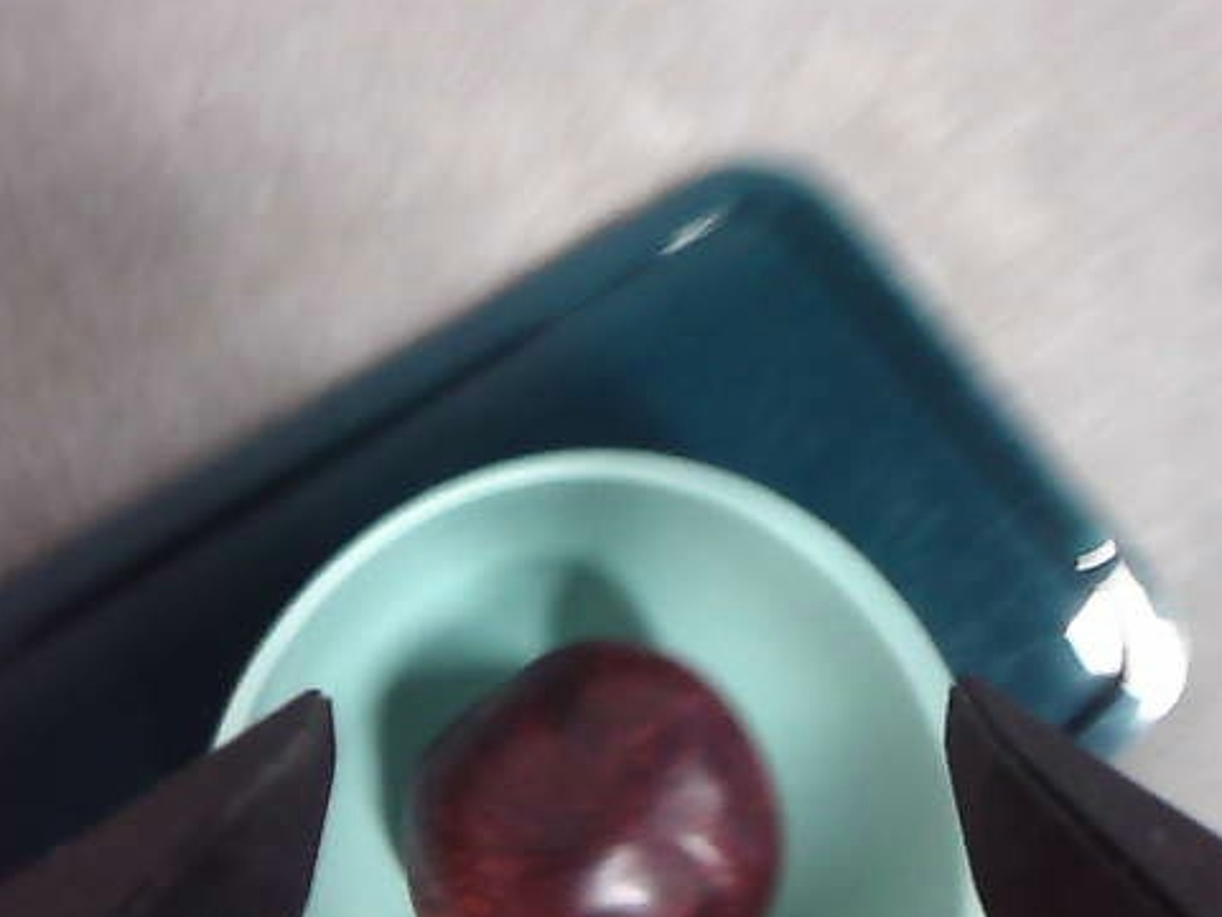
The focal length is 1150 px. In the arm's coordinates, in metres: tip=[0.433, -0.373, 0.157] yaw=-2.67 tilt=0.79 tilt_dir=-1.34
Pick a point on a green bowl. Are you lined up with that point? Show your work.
Green bowl: pixel (533, 554)
Spot straight below the gripper: (570, 781)
Gap right in the picture ≈ -0.001 m
Gap up in the picture ≈ 0.047 m
Picture right, in the arm's axes = (cos(yaw), sin(yaw)) = (cos(-2.67), sin(-2.67)) = (-0.891, -0.454)
Picture up, in the arm's axes = (-sin(yaw), cos(yaw)) = (0.454, -0.891)
Move = gap right × picture right + gap up × picture up = -0.001 × (-0.891, -0.454) + 0.047 × (0.454, -0.891) = (0.022, -0.041) m
Target = tip + move = (0.433, -0.373) + (0.022, -0.041) = (0.455, -0.414) m
Distance to move = √(0.022² + (-0.041)²) = 0.047 m
Lined up (within 0.02 m)? 0.047 ≥ 0.02, so no
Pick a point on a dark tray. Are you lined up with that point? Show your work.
Dark tray: pixel (724, 329)
Spot straight below the gripper: (570, 781)
Gap right in the picture ≈ 0.044 m
Gap up in the picture ≈ 0.109 m
Picture right, in the arm's axes = (cos(yaw), sin(yaw)) = (cos(-2.67), sin(-2.67)) = (-0.891, -0.454)
Picture up, in the arm's axes = (-sin(yaw), cos(yaw)) = (0.454, -0.891)
Move = gap right × picture right + gap up × picture up = 0.044 × (-0.891, -0.454) + 0.109 × (0.454, -0.891) = (0.010, -0.117) m
Target = tip + move = (0.433, -0.373) + (0.010, -0.117) = (0.443, -0.490) m
Distance to move = √(0.010² + (-0.117)²) = 0.117 m
Lined up (within 0.02 m)? 0.117 ≥ 0.02, so no
